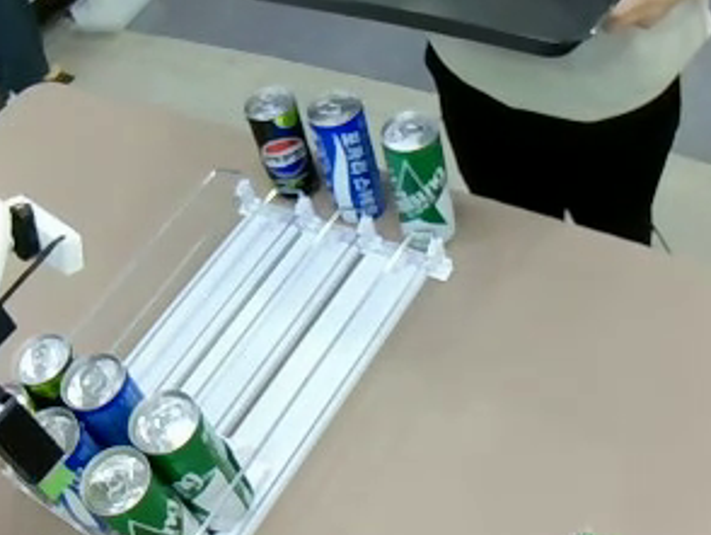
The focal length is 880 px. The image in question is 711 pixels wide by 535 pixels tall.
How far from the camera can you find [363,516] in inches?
26.04

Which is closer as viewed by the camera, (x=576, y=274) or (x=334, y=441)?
(x=334, y=441)

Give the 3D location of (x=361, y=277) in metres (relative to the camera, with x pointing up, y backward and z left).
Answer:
(-0.009, -0.814, -0.006)

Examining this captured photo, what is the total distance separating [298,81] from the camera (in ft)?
8.432

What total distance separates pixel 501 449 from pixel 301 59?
2.133 meters

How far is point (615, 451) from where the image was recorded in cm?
65.2

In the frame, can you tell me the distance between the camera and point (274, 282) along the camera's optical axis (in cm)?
83.1

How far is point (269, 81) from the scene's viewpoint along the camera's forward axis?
2596mm

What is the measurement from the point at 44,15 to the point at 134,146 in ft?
7.698

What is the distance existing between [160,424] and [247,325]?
232 mm

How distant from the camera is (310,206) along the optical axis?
0.892 m

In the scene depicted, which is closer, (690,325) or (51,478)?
(51,478)

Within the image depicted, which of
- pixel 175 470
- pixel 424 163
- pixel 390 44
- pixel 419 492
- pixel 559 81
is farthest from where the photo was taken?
pixel 390 44

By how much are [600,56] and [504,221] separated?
0.234 meters

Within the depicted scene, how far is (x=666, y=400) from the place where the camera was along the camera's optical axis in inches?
26.43

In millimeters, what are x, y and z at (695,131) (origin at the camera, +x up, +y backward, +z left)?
(349, -2122, -872)

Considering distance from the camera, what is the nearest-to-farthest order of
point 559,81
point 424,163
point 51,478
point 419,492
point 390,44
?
point 51,478 → point 419,492 → point 424,163 → point 559,81 → point 390,44

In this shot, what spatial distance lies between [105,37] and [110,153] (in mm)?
2158

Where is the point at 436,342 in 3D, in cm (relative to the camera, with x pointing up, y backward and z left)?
(-6.5, -75.4, -7.0)

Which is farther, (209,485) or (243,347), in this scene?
(243,347)

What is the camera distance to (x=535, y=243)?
0.803 meters

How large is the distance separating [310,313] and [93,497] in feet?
0.983

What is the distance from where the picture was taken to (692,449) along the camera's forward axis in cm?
64.0
